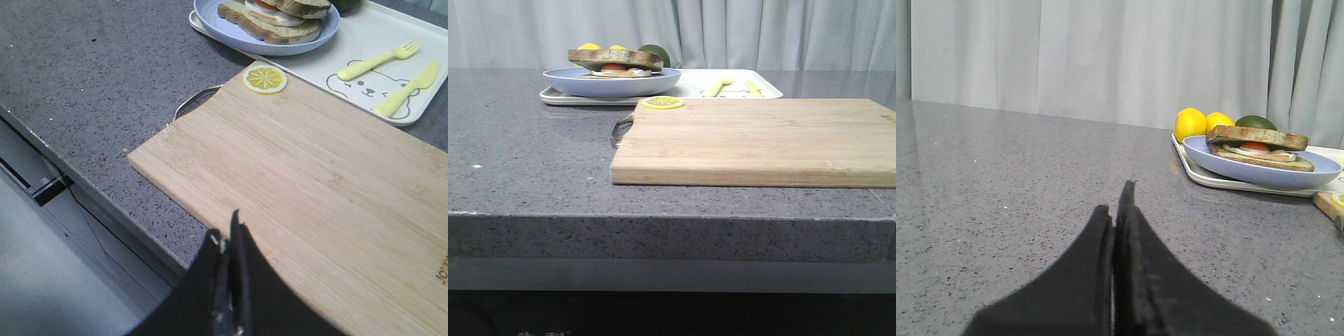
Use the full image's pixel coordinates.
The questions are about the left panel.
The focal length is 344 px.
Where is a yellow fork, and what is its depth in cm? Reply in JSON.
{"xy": [378, 59], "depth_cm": 50.0}
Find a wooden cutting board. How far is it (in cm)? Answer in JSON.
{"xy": [308, 189], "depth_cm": 35.0}
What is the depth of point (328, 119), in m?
0.413
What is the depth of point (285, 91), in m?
0.443
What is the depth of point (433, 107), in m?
0.460
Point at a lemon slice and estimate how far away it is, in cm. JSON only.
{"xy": [264, 78], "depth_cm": 45.3}
